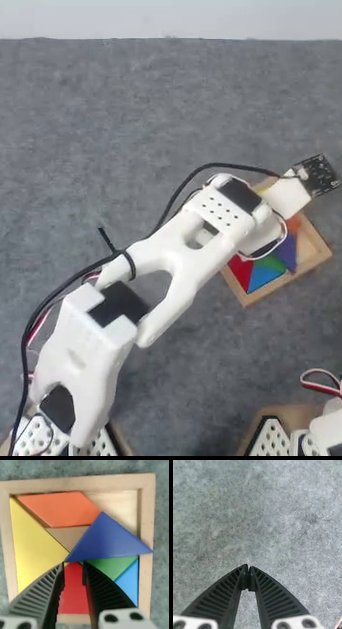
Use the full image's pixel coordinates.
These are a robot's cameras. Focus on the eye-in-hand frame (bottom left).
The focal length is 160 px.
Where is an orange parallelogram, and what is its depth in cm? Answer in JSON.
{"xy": [58, 507], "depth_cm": 12.2}
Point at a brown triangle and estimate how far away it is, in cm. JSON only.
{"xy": [67, 535], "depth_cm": 12.4}
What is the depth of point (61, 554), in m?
0.13
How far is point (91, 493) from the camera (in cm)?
12.4
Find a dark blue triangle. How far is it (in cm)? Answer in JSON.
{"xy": [107, 539], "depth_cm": 12.0}
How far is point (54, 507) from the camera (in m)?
0.12
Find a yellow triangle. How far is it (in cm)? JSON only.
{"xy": [29, 551], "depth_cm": 12.8}
